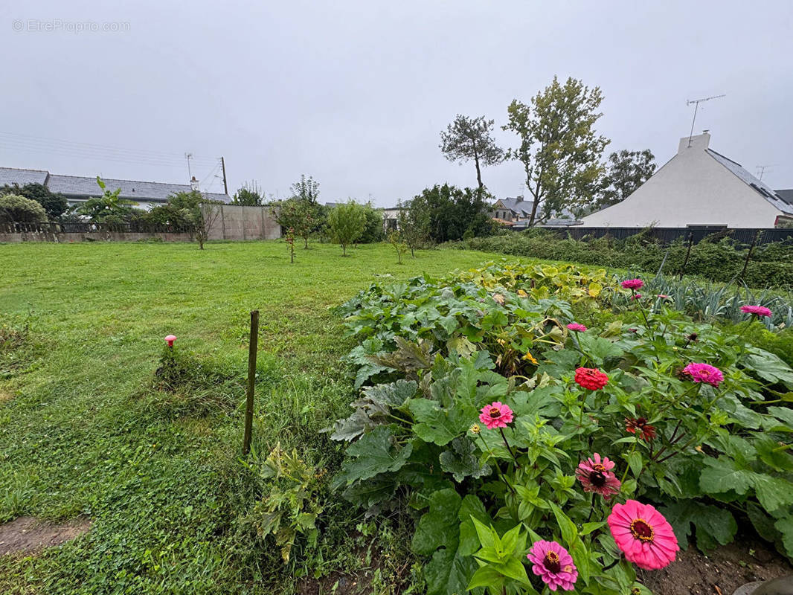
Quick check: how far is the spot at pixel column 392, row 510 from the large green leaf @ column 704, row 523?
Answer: Roughly 78.7 cm.
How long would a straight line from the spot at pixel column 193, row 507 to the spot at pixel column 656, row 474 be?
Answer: Roughly 128.1 cm.
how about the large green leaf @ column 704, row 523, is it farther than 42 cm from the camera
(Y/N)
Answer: Y.
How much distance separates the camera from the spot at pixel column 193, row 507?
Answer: Roughly 110.9 cm.
